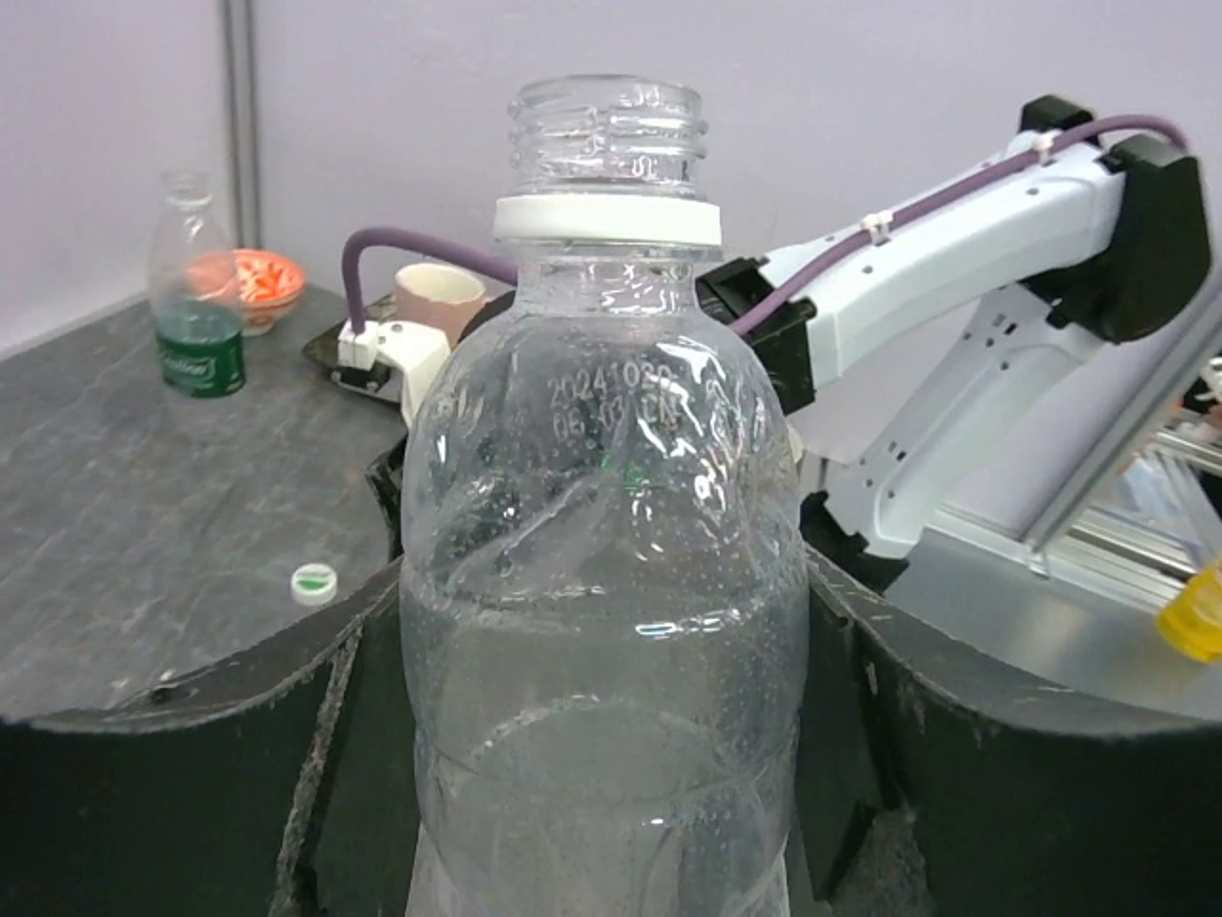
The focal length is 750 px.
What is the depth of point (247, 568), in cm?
56.0
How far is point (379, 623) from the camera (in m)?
0.102
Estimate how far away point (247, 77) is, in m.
0.828
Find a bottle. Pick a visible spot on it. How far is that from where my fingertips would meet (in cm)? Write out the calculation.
Where the fingertips would meet: at (614, 554), depth ≈ 14.9 cm
Bottle: at (193, 272), depth ≈ 55.7 cm
Ahead = object depth - fingertip depth = 55.7 - 14.9 = 40.8 cm
Right of the fingertips ≈ -32.1 cm
Down from the fingertips ≈ -16.0 cm
Total distance = √(ahead² + right² + down²) = √(40.8² + (-32.1)² + (-16.0)²) = 54.3 cm
